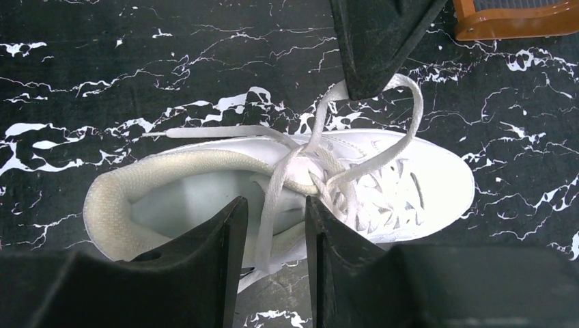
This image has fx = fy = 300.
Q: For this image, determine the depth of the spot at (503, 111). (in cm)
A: The depth is 32.9 centimetres.
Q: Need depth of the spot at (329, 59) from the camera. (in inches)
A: 11.3 inches.
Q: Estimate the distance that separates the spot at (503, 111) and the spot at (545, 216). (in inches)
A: Approximately 4.9 inches.
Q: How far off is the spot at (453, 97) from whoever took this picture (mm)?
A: I'd say 315 millimetres.
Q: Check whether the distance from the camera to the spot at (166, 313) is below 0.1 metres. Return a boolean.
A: true
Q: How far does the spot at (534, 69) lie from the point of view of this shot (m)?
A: It's roughly 0.348 metres from the lens.
